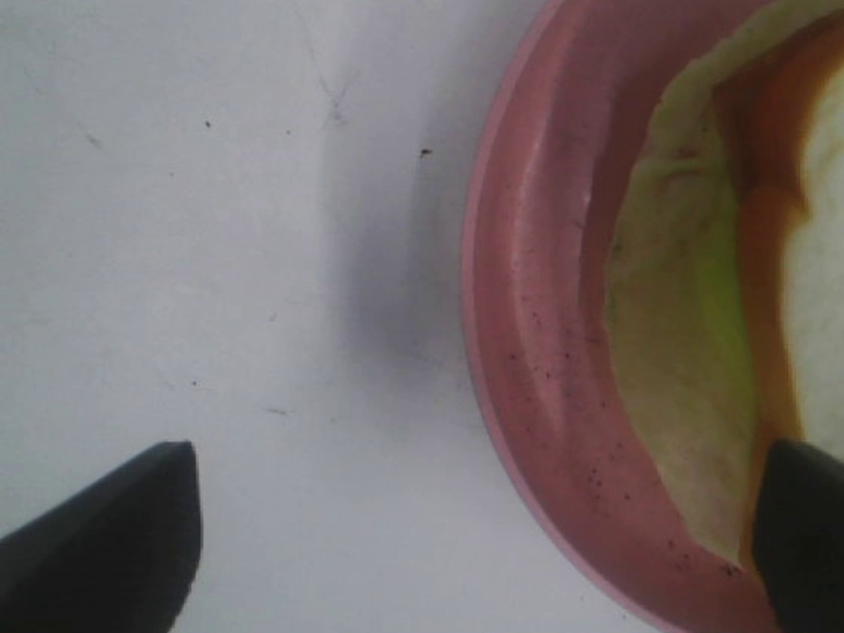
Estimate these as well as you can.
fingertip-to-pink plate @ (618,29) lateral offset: Right 3.6 centimeters
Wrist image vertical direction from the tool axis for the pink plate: Up
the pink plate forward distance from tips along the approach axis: 9.9 centimeters
